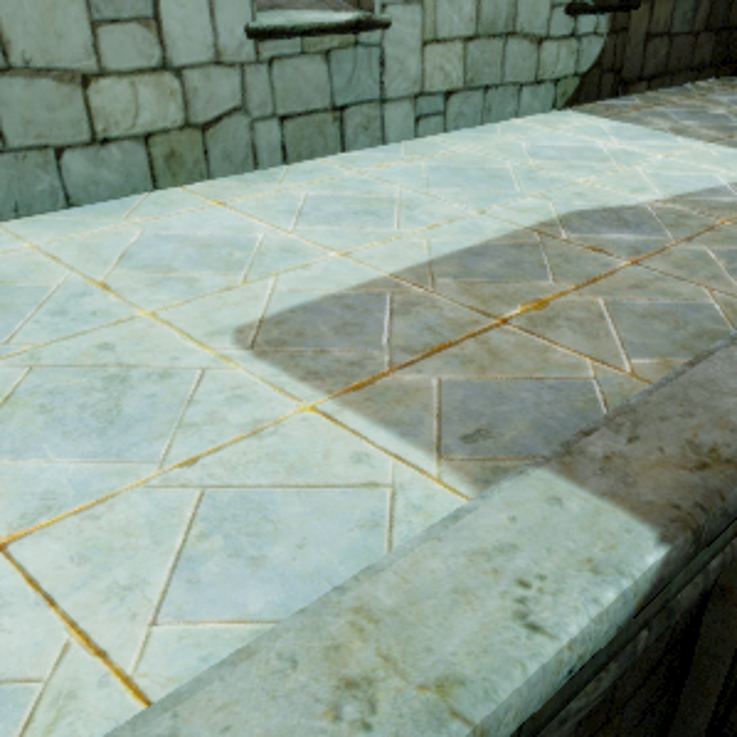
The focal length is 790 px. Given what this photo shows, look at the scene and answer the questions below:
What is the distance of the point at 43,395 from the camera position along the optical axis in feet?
9.70

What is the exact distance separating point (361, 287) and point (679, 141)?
3942mm

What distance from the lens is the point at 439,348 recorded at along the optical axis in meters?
3.25

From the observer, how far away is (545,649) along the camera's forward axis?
1.71 m

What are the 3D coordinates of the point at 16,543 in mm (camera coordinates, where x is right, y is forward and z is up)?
(-944, 2243, -494)

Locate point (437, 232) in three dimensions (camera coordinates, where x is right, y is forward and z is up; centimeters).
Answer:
(40, 448, 71)

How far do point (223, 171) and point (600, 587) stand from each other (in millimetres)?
4136

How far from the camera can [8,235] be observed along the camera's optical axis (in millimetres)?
4398

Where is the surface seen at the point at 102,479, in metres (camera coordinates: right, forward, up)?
(-0.79, 2.50, -0.36)

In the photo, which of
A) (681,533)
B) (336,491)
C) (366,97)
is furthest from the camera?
(366,97)

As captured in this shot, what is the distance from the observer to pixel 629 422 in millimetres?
2558

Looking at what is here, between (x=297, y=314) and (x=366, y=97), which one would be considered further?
(x=366, y=97)

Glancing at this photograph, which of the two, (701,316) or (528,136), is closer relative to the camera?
(701,316)

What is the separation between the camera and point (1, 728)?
5.57ft

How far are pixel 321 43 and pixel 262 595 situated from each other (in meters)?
4.37

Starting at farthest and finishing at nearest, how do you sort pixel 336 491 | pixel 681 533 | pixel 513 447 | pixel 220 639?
pixel 513 447 > pixel 336 491 > pixel 681 533 > pixel 220 639

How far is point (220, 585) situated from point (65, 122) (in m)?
3.35

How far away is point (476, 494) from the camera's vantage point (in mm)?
2373

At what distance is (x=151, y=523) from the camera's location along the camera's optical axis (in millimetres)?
2300

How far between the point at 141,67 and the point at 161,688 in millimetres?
3891

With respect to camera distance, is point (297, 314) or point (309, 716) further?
point (297, 314)

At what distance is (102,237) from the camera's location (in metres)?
4.37

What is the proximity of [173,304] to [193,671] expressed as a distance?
2.11 meters
